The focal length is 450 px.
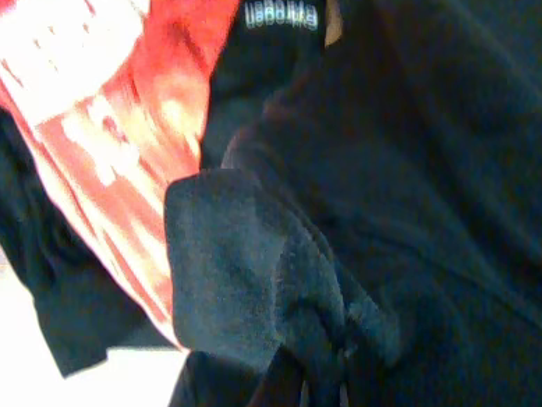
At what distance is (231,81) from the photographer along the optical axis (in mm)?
323

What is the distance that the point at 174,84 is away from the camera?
31.1 cm

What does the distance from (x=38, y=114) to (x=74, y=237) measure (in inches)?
3.58

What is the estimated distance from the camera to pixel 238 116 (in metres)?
0.328

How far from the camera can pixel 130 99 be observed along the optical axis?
1.012 feet

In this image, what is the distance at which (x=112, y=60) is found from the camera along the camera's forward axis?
302 mm

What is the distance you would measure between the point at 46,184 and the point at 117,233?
56 millimetres

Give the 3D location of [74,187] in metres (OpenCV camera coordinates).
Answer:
(-0.129, -0.011, 0.320)

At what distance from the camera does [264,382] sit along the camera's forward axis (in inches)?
2.78

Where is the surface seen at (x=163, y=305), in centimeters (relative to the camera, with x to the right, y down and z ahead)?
(-7.6, 7.4, 34.4)

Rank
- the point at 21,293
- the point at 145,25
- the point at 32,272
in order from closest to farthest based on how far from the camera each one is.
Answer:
the point at 145,25
the point at 32,272
the point at 21,293

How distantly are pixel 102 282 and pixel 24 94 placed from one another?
0.452ft

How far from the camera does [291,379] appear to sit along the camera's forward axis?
2.74 inches

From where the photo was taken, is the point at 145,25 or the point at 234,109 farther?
the point at 234,109

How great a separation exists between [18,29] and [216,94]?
0.408 ft

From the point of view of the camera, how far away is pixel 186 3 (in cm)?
29.6

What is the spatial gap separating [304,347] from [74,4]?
0.944 ft

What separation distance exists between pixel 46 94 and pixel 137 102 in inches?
2.18

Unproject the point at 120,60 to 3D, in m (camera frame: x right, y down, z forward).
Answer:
(-0.096, -0.092, 0.303)

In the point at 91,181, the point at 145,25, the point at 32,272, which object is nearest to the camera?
the point at 145,25

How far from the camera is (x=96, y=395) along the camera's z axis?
432 mm

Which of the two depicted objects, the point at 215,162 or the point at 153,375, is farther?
the point at 153,375

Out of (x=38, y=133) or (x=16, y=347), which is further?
(x=16, y=347)
